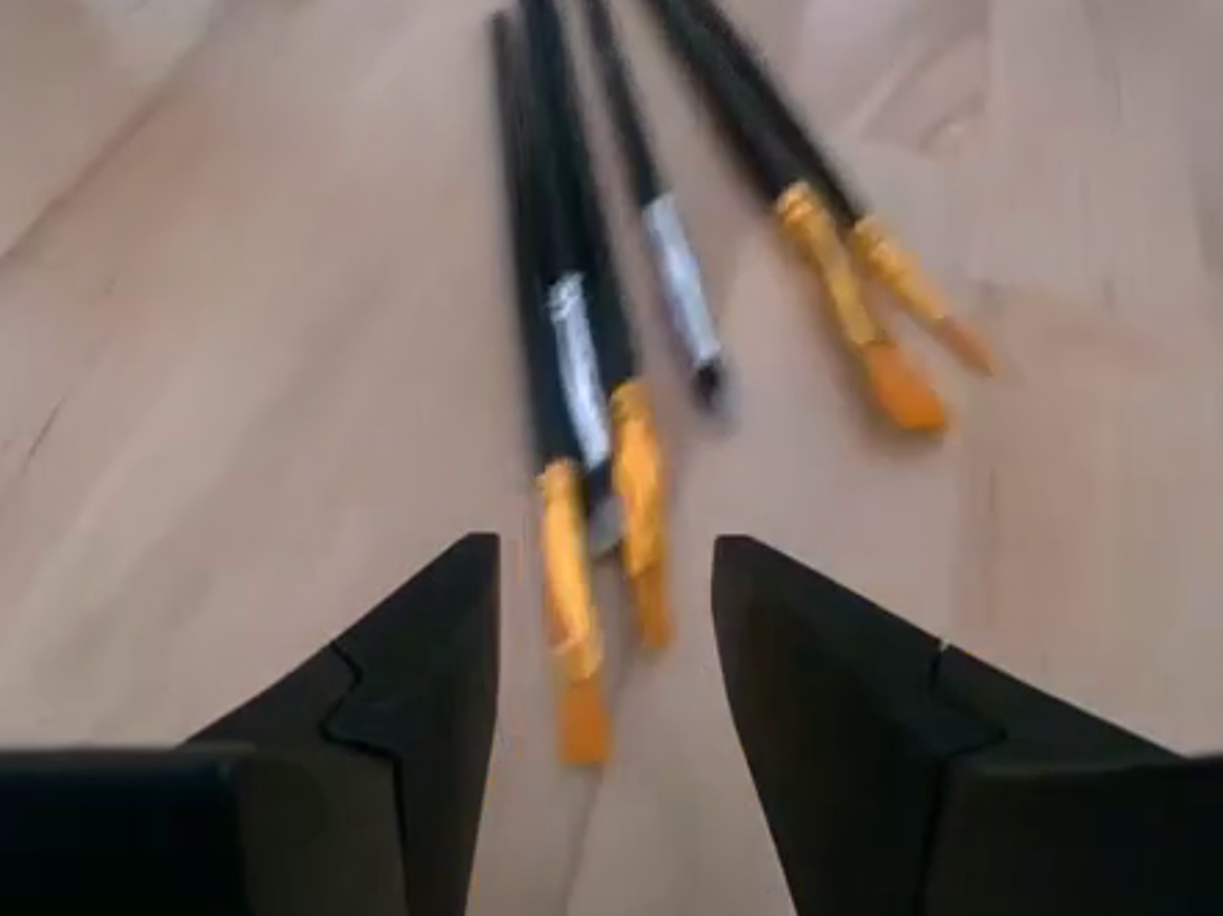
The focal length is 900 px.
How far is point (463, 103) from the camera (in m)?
0.209
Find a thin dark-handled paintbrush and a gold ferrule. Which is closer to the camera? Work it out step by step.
Thin dark-handled paintbrush: pixel (900, 391), depth ≈ 16.1 cm
Gold ferrule: pixel (574, 635), depth ≈ 13.8 cm
Comparison: 13.8 < 16.1
Closer to the camera: gold ferrule
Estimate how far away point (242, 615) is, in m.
0.140
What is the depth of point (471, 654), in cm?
8.3
